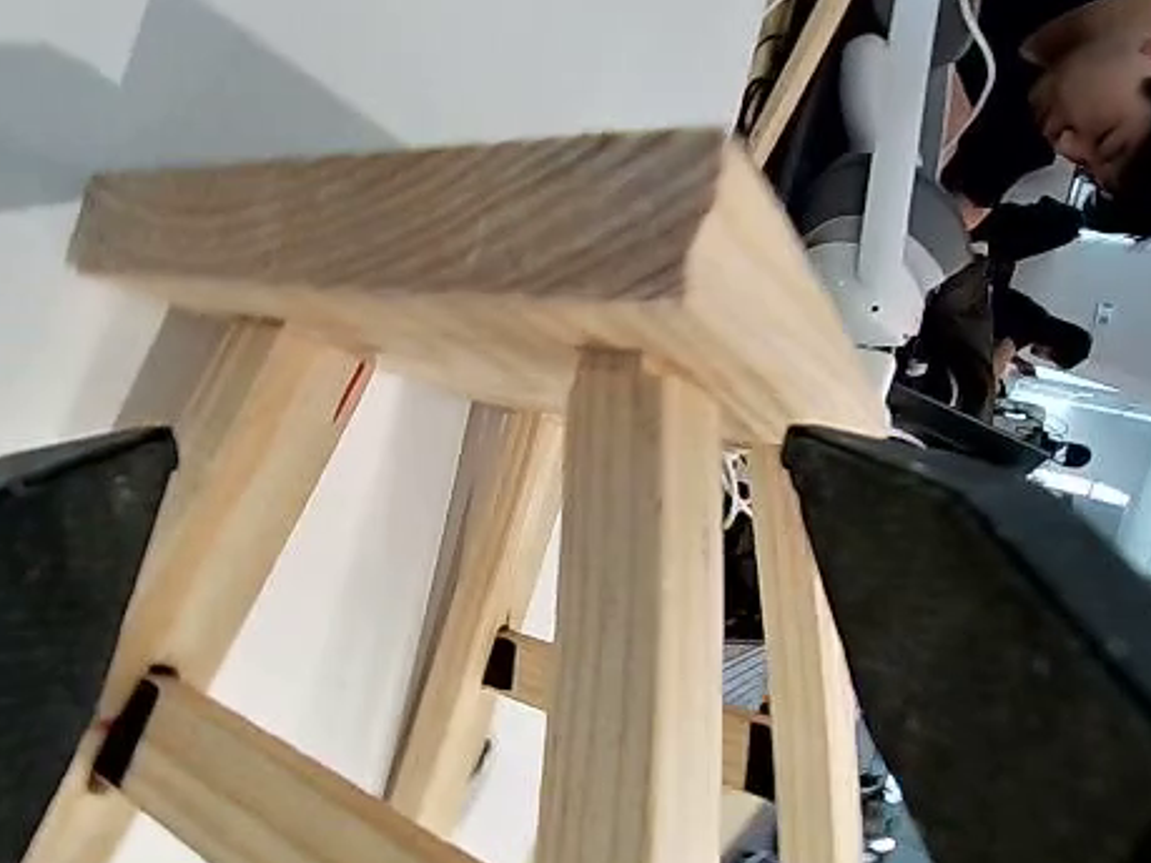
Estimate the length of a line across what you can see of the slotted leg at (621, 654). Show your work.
Actual size: about 2.2 cm
Edges: (560, 653), (718, 657)
Size in pixels = sqrt((718 - 560)^2 + (657 - 653)^2) = 158 px
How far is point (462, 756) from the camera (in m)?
0.332
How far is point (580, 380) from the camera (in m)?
0.109
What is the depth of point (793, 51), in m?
0.524
